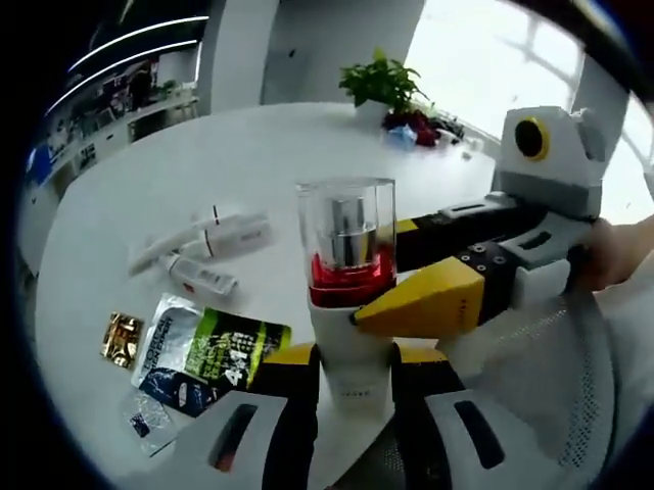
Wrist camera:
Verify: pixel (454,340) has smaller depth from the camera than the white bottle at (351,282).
No.
